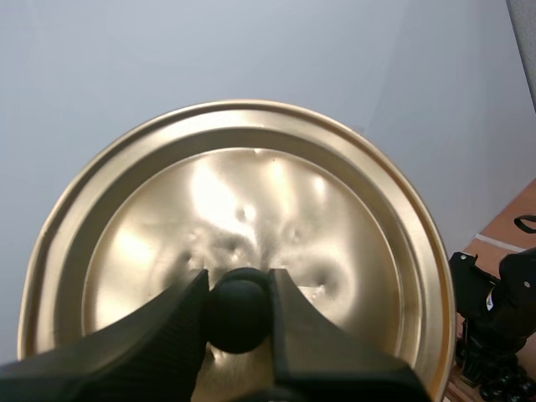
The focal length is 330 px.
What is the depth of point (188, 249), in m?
0.14
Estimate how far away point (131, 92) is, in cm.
37.8
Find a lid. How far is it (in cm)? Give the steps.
Location: (219, 188)
Edges: (47, 219), (446, 260)
Size in pixels = √((446 - 47)² + (260 - 219)²) = 401 px
Real size ≈ 15.8 cm
Distance = focal length × real size / size in pixels = 330 × 15.8 / 401 = 13.0 cm
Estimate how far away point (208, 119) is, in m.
0.14
